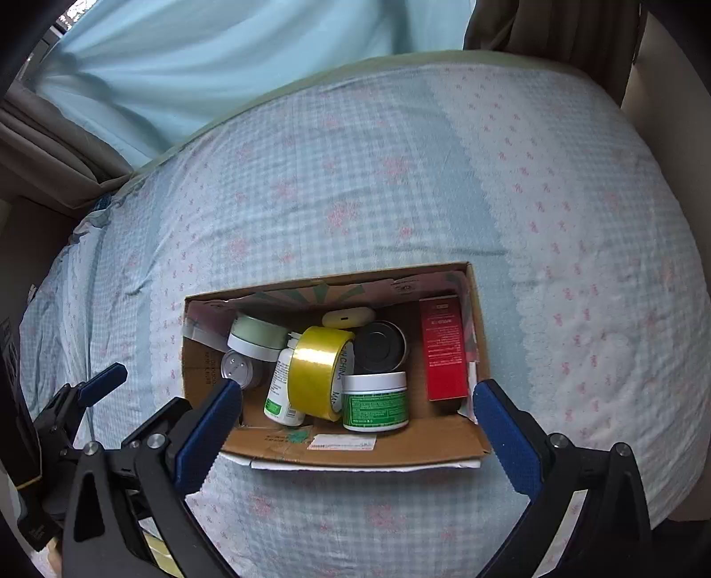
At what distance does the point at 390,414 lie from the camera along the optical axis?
24.3cm

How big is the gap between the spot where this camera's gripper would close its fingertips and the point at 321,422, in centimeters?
20.5

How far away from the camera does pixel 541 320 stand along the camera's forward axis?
27.4 centimetres

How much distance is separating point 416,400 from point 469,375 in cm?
7.8

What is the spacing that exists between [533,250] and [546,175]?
0.432 feet

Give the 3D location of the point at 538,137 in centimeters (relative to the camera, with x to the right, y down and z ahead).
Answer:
(29.5, -27.1, 30.3)

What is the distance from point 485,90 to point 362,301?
17.80 inches

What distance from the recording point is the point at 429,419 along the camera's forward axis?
27.2 cm

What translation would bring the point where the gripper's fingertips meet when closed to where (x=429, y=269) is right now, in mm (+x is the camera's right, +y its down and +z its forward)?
(62, -67, 97)

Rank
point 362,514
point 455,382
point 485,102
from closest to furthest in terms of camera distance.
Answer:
point 455,382, point 362,514, point 485,102

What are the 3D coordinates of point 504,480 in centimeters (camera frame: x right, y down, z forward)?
(18.0, 21.3, 24.4)

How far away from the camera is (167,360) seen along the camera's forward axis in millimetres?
393

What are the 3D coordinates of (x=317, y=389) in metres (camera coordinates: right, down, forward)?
(-0.034, 0.075, 0.235)

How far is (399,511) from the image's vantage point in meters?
0.266

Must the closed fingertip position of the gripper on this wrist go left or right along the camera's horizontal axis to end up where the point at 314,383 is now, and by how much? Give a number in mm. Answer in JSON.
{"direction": "left", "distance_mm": 38}

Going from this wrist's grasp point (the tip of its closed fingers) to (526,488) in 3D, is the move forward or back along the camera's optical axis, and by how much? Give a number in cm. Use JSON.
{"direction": "back", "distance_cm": 6.9}

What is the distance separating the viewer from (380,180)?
0.353m

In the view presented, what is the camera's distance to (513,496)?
0.233 meters

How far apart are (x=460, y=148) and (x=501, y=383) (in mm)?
326

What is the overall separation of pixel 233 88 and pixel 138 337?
2.531 feet

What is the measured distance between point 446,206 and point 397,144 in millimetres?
132

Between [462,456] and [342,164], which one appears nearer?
[462,456]

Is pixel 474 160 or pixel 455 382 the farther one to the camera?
pixel 474 160

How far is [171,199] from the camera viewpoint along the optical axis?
47.5 centimetres

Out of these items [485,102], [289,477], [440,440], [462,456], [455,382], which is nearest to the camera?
[462,456]

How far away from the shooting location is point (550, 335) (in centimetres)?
26.7

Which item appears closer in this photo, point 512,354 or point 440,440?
point 440,440
